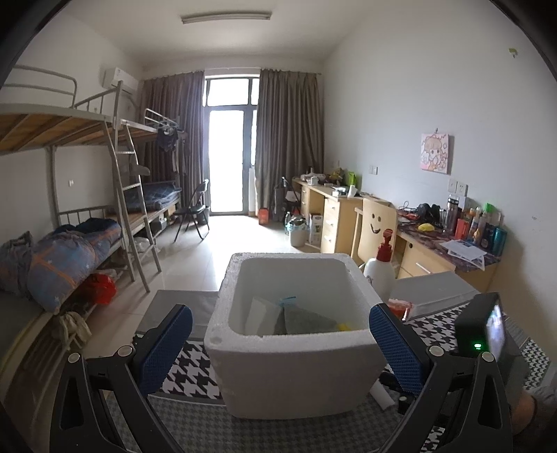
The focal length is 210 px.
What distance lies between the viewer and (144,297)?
4.809 feet

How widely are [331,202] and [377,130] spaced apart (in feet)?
3.237

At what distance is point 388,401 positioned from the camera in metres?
0.216

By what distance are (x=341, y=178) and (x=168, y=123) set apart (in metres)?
2.544

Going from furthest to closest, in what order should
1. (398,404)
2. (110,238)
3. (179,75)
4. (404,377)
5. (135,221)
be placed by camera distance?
1. (179,75)
2. (135,221)
3. (110,238)
4. (398,404)
5. (404,377)

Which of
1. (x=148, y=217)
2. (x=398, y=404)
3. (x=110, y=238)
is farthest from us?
(x=148, y=217)

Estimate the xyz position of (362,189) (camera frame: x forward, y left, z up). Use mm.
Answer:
(2341, -975, 628)

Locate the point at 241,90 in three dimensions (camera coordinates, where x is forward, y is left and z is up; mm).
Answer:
(3015, 668, 2674)

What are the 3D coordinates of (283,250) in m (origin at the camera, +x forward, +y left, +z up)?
(2.498, -0.054, -0.083)

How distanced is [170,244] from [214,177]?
1.570 metres

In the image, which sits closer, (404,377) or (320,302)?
(404,377)

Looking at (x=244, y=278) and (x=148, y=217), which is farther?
(x=148, y=217)

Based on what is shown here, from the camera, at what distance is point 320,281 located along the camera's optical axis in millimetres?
295

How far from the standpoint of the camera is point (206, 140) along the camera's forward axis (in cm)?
319.1

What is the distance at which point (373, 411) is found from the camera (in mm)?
206

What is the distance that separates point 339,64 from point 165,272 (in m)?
3.652

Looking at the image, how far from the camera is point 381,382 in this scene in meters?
0.211

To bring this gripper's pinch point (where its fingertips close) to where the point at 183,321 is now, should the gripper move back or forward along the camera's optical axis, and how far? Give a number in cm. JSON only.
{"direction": "back", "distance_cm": 3.3}

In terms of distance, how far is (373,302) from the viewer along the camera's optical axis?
200 millimetres

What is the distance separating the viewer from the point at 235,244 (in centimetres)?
258.9

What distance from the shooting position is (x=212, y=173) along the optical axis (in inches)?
136.87

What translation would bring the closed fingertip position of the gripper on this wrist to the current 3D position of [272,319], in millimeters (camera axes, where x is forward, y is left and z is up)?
(135, 8, -63)

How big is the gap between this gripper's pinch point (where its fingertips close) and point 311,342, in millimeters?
54

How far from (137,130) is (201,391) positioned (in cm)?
242.0

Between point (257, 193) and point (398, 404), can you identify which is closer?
point (398, 404)

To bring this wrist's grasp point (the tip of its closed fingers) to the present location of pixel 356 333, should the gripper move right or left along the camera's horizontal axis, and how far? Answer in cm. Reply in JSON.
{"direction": "right", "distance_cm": 6.5}

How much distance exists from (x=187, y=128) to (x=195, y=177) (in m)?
0.880
